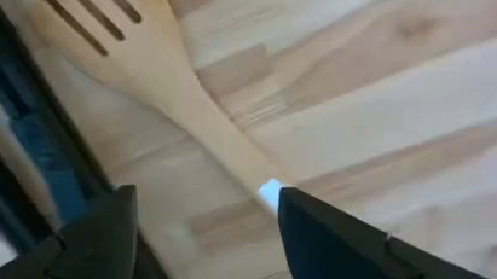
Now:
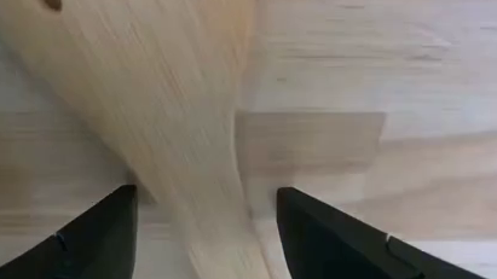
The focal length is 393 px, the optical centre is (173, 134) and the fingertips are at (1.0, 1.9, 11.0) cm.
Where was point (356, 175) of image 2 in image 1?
[270, 77]
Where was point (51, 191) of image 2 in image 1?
[137, 140]
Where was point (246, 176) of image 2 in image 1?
[218, 98]
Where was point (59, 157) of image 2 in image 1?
[134, 121]
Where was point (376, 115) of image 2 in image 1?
[259, 45]
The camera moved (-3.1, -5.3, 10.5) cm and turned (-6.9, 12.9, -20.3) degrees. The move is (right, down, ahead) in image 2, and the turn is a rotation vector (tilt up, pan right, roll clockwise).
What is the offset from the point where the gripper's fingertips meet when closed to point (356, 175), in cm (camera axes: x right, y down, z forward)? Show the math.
In image 1: (270, 77)
Lens distortion: small
Corrected for the turn = (270, 77) rotated by (6.9, -12.9, 20.3) degrees = (204, 53)
Parallax in x = 204 - 356 = -152 px
Pixels from centre = 204 - 173 = 31 px
Depth = (focal length × move right - pixels from centre × move ahead) / parallax = (393 × (-3.1) - 31 × 10.5) / (-152) = (-1218.3 - 325.5) / (-152) = -1543.8 / (-152) = 10.2 cm
Right of the camera = (x - centre x) × depth / focal length = (356 - 173) × 10.2 / 393 = 4.7 cm
Down from the camera = (y - centre y) × depth / focal length = (175 - 134) × 10.2 / 393 = 1.1 cm
Offset = (right, down, depth) - fingertips = (4.7, 1.1, 10.2) - (1.0, 1.9, 11.0) = (3.7, -0.8, -0.8) cm
Would closing now pinch that exact spot? maybe
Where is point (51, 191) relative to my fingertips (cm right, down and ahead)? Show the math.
In image 1: (137, 140)
Lens distortion: small
Corrected for the turn = (137, 140) rotated by (6.9, -12.9, 20.3) degrees = (54, 63)
Parallax in y = 63 - 191 = -128 px
Pixels from centre = 63 - 134 = -71 px
Depth = (focal length × move down - pixels from centre × move ahead) / parallax = (393 × (-5.3) - (-71) × 10.5) / (-128) = (-2082.9 - (-745.5)) / (-128) = -1337.4 / (-128) = 10.4 cm
Right of the camera = (x - centre x) × depth / focal length = (51 - 173) × 10.4 / 393 = -3.2 cm
Down from the camera = (y - centre y) × depth / focal length = (191 - 134) × 10.4 / 393 = 1.5 cm
Offset = (right, down, depth) - fingertips = (-3.2, 1.5, 10.4) - (1.0, 1.9, 11.0) = (-4.2, -0.4, -0.6) cm
Would closing now pinch that exact spot? maybe
